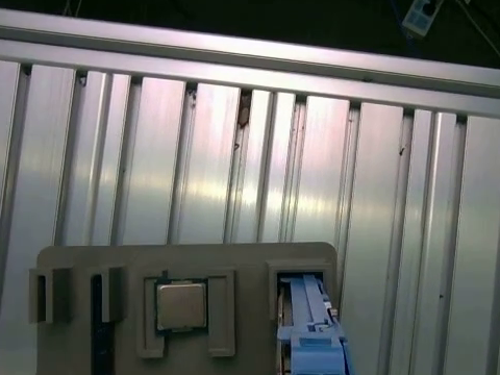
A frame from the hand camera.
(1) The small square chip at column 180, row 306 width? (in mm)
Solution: 33 millimeters.
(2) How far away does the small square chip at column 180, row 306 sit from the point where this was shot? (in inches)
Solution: 10.9 inches.
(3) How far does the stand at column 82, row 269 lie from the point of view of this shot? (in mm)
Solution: 283 millimeters.
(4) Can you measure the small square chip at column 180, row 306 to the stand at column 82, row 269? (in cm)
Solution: 7.4 centimeters.
